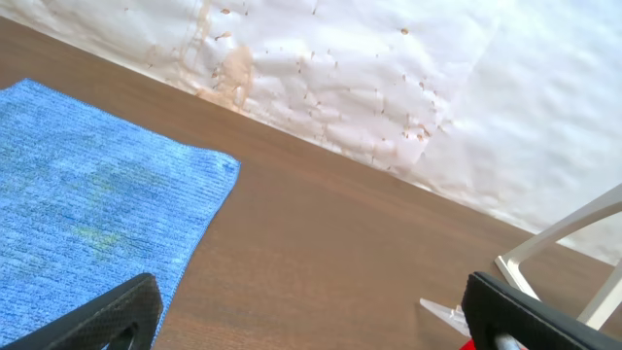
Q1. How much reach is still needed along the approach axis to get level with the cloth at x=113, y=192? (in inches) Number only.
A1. 7.4

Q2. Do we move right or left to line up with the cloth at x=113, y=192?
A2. left

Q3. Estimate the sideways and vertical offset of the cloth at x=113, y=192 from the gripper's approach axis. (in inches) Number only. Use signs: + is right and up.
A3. (-8.0, -3.2)

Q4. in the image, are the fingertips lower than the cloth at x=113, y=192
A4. yes

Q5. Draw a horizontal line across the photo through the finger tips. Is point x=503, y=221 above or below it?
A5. above

